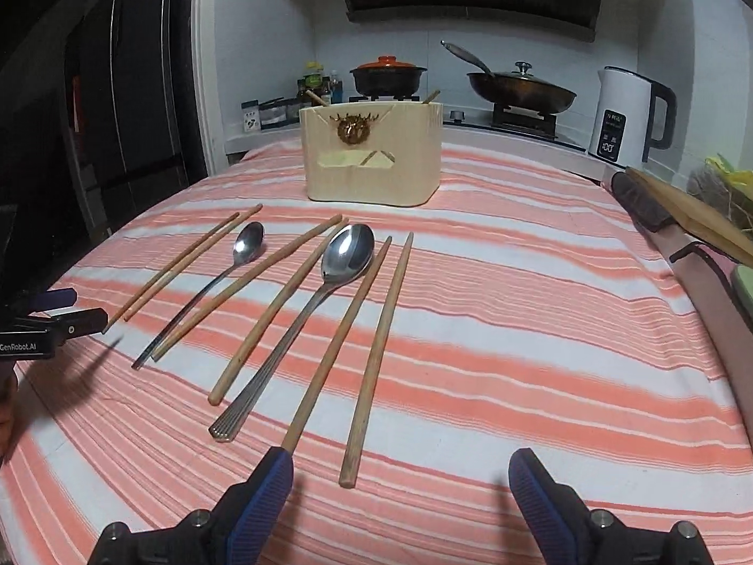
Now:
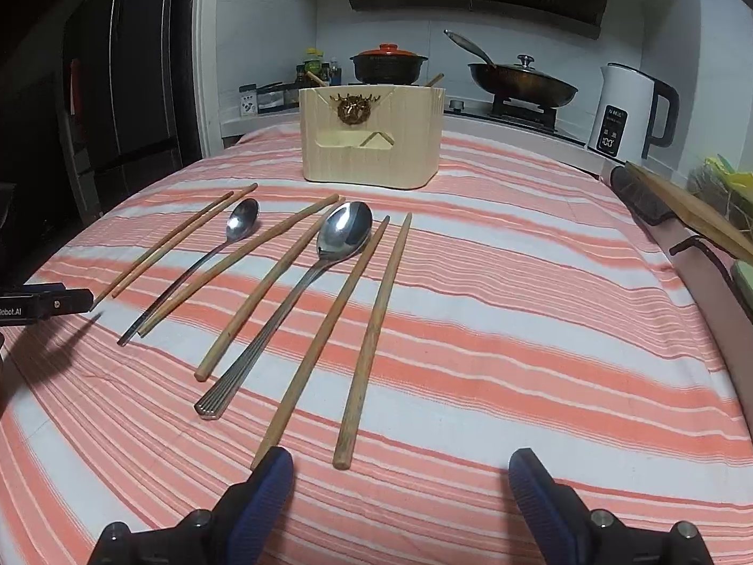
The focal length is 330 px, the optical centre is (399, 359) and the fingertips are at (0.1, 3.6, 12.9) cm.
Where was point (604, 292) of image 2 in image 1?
[604, 304]
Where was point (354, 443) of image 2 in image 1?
[359, 463]
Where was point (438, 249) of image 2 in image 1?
[439, 269]
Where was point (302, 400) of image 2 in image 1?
[310, 422]
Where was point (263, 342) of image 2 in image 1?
[272, 367]
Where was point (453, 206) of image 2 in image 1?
[454, 223]
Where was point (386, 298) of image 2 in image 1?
[389, 321]
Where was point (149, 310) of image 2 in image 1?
[161, 334]
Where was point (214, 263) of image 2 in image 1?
[223, 287]
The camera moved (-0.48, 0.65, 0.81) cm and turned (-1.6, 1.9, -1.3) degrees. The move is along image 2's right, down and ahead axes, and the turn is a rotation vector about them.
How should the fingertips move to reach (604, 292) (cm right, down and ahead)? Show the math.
In image 1: (604, 304)
Lens distortion: too large to triangulate
Depth by eye: about 20.8 cm
Right of the camera: about 15.3 cm
Down from the camera: about -5.1 cm
From the fingertips = (right, down, depth) - fingertips = (15.3, -5.1, 20.8) - (0.1, 3.6, 12.9) = (15.2, -8.7, 7.9) cm
Between the fingers? no
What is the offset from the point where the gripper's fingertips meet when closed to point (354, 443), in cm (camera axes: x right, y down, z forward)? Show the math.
In image 1: (359, 463)
Lens distortion: small
With the camera's turn undone = (359, 463) rotated by (1.6, -1.9, 1.3) degrees = (346, 452)
Shift in y = 452 - 443 = 9 px, too small to triangulate
Depth by eye: about 12.6 cm
Right of the camera = (x - centre x) * depth / focal length = (354 - 399) * 12.6 / 330 = -1.7 cm
Down from the camera = (y - centre y) * depth / focal length = (443 - 359) * 12.6 / 330 = 3.2 cm
From the fingertips = (right, down, depth) - fingertips = (-1.7, 3.2, 12.6) - (0.1, 3.6, 12.9) = (-1.8, -0.4, -0.3) cm
Between the fingers? yes
